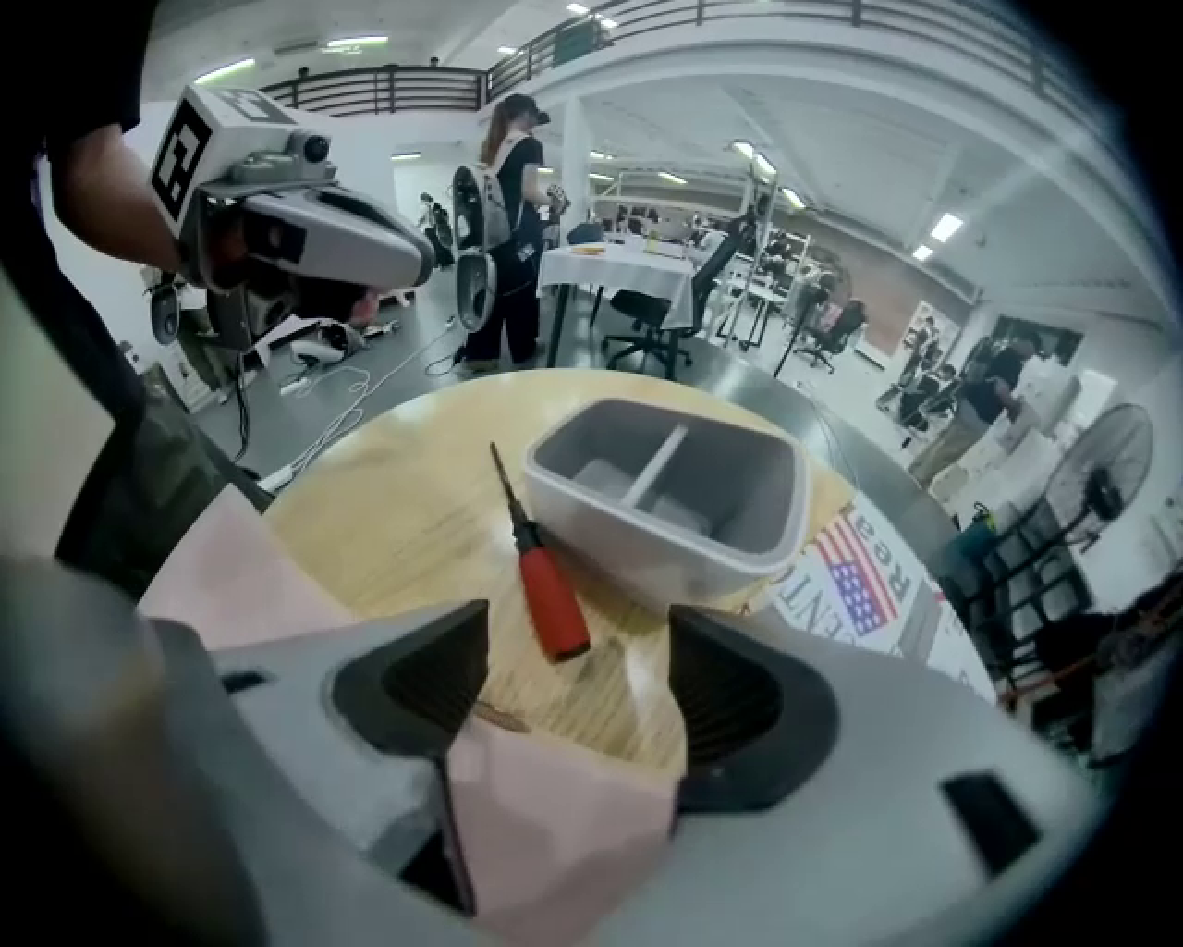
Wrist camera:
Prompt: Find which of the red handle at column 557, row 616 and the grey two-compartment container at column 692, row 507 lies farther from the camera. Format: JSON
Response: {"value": "grey two-compartment container"}

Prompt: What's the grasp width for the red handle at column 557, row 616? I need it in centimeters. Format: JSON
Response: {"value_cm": 2.4}

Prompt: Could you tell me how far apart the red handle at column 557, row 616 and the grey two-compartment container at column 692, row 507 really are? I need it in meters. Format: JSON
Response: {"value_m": 0.114}

